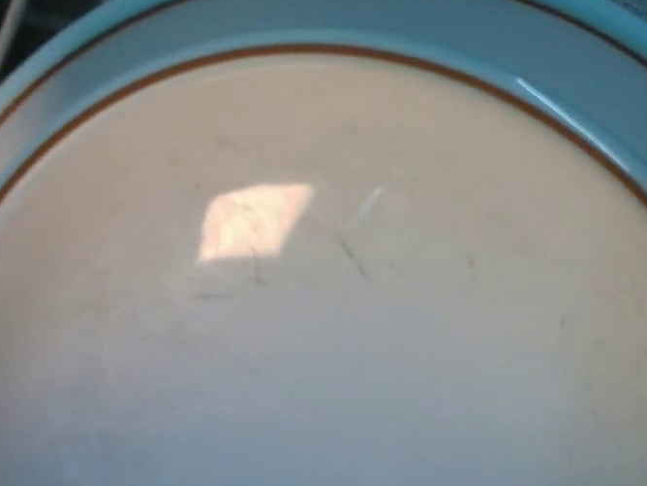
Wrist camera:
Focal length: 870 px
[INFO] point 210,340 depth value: 4.9 inches
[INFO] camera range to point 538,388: 4.6 inches
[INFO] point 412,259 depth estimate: 4.6 inches
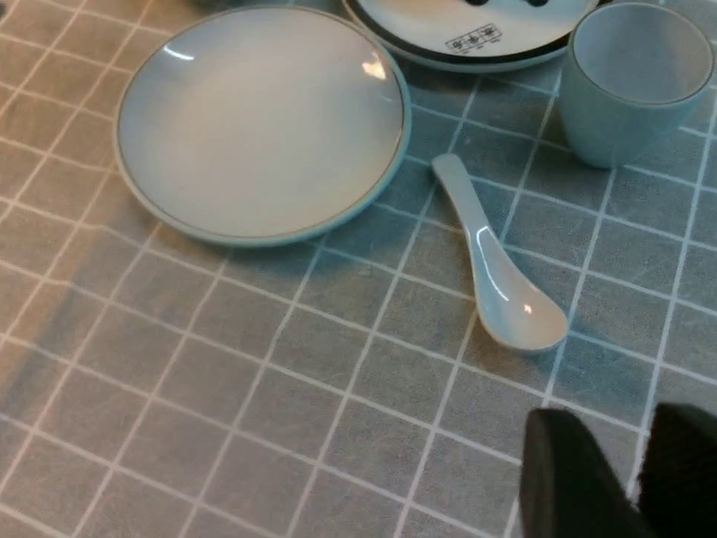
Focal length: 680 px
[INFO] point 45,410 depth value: 14.3 inches
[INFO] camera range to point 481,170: 16.5 inches
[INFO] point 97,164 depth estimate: 17.1 inches
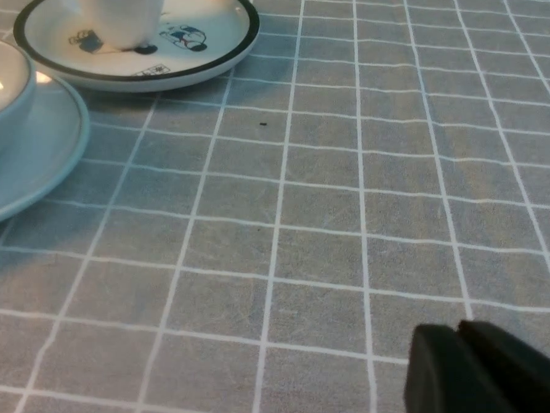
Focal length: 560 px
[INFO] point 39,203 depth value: 12.5 inches
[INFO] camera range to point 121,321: 10.4 inches
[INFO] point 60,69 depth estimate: 15.3 inches
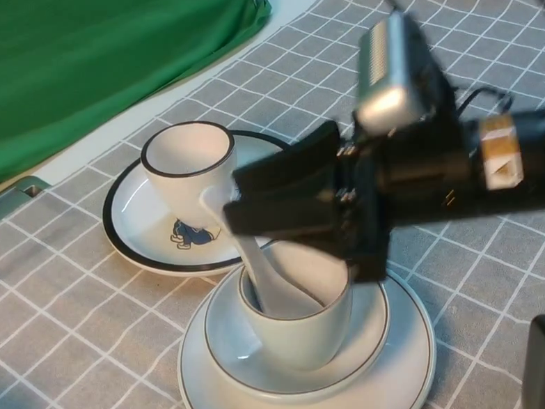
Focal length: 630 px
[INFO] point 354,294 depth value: 17.5 inches
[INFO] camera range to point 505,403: 16.4 inches
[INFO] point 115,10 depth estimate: 27.6 inches
